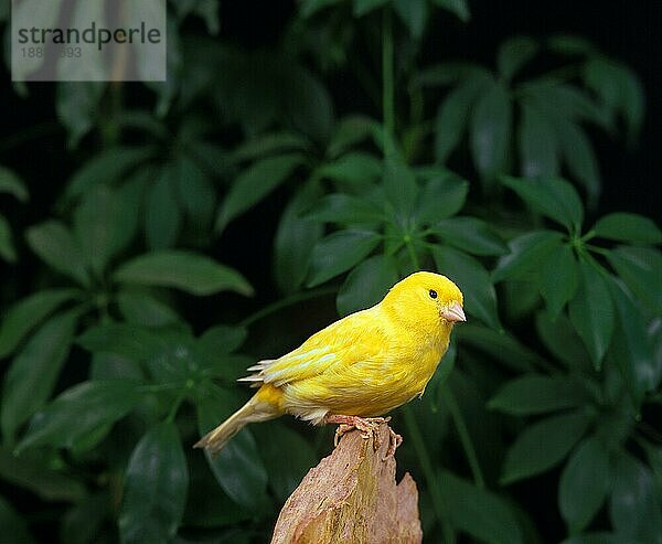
Measure the width of the plant stem located at 387,84 from the image. roughly 6 mm
What's the depth of the green leaf located at 182,273 in this frame? roughly 861 mm
